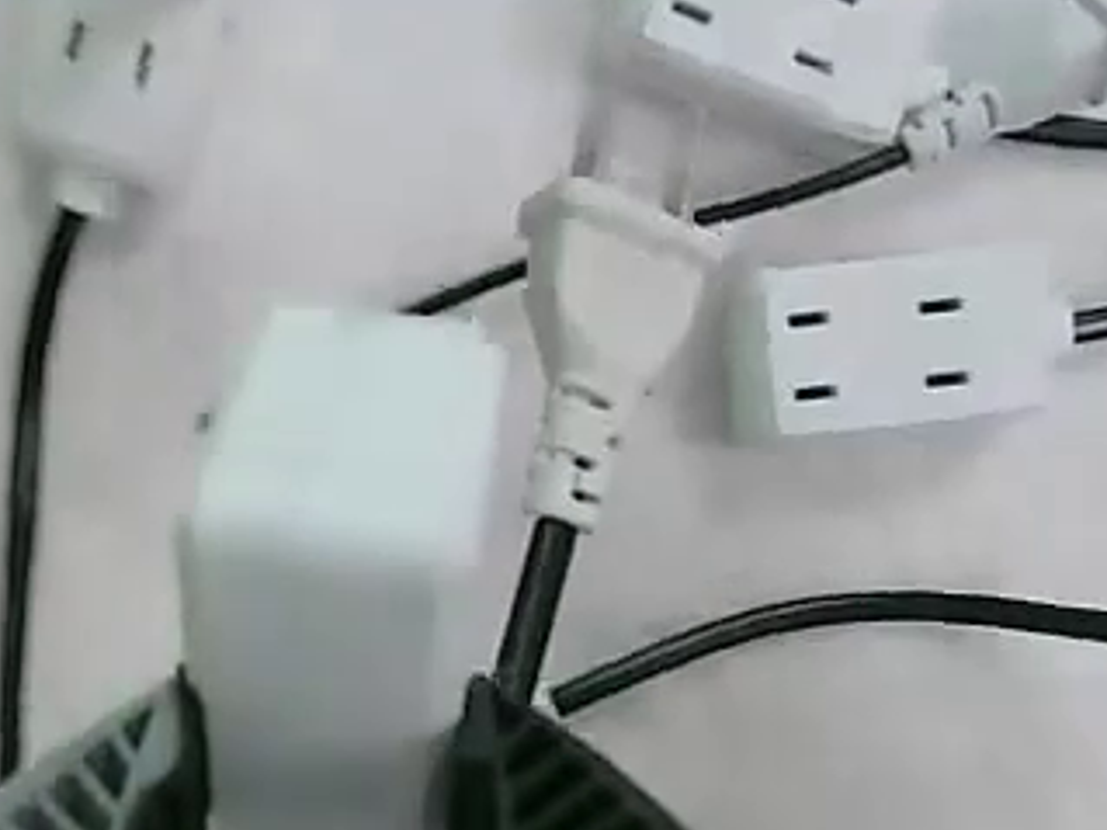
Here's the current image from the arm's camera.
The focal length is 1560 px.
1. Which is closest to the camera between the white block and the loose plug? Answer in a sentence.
Depth-wise, of the white block and the loose plug, the nearer is the white block.
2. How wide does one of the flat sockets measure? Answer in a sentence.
The span of one of the flat sockets from edge to edge is 2.8 centimetres.
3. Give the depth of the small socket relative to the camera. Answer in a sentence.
The estimated depth of the small socket from the camera is 27.1 centimetres.
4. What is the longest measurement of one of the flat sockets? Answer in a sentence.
From one end to the other, the flat sockets are roughly 6.1 centimetres.
